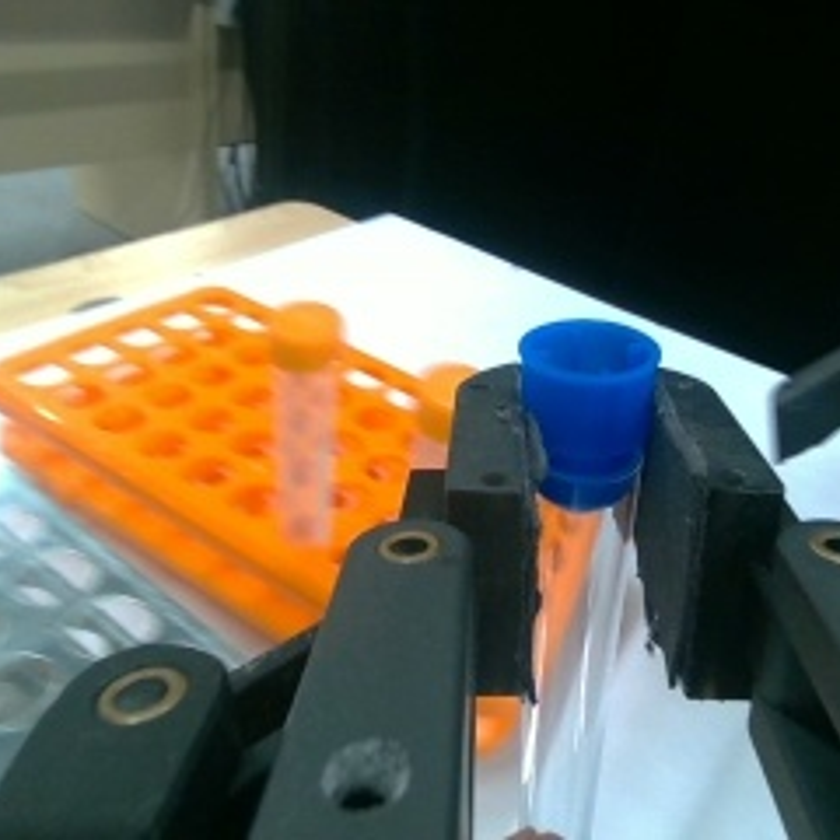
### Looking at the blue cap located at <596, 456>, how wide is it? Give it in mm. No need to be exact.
15 mm

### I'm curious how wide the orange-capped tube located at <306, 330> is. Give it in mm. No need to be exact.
17 mm

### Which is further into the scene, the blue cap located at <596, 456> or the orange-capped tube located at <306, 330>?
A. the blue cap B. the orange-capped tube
B. the orange-capped tube

